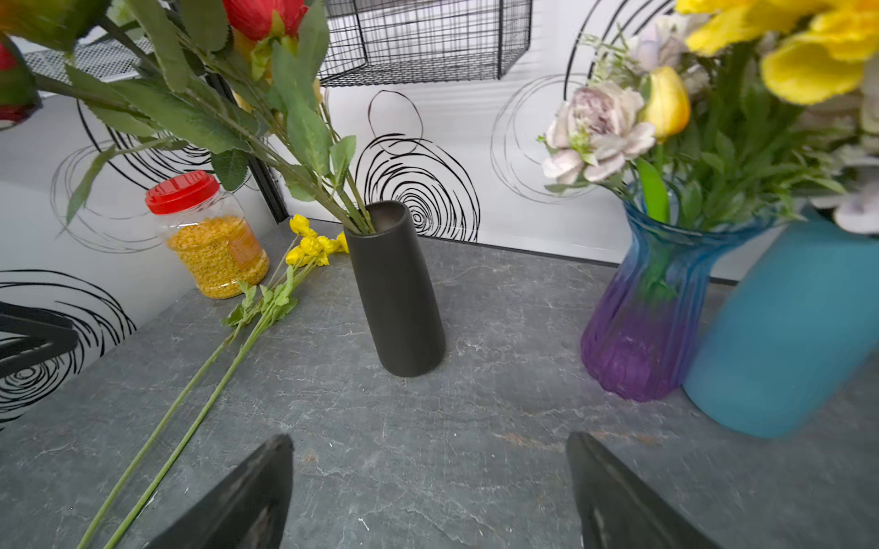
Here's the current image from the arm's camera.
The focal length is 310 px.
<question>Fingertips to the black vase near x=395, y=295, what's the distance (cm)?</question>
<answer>Something like 24.7 centimeters.</answer>
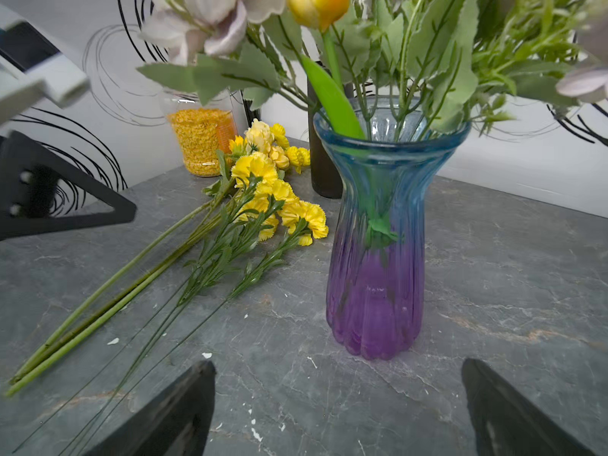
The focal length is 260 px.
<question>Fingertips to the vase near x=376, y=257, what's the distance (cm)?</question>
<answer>Something like 11.2 centimeters.</answer>
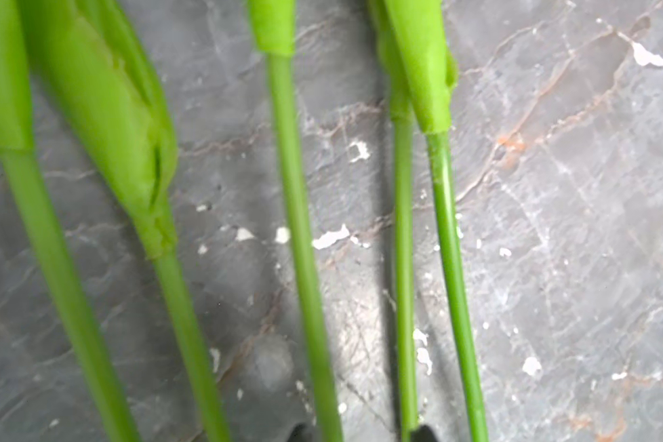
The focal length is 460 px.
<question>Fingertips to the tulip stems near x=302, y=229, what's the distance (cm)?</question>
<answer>Something like 4.4 centimeters.</answer>
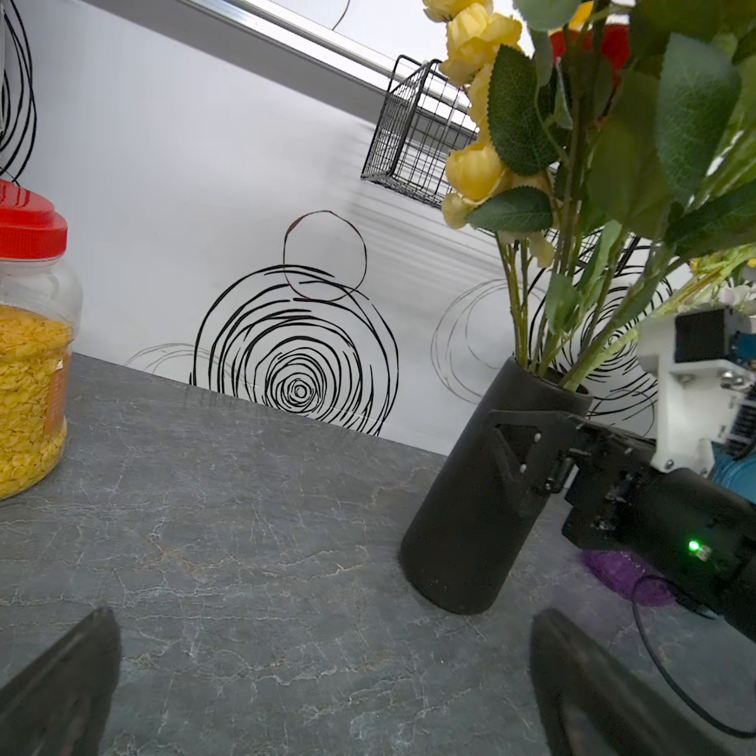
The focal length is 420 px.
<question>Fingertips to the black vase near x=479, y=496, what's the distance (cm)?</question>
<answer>Something like 28.5 centimeters.</answer>
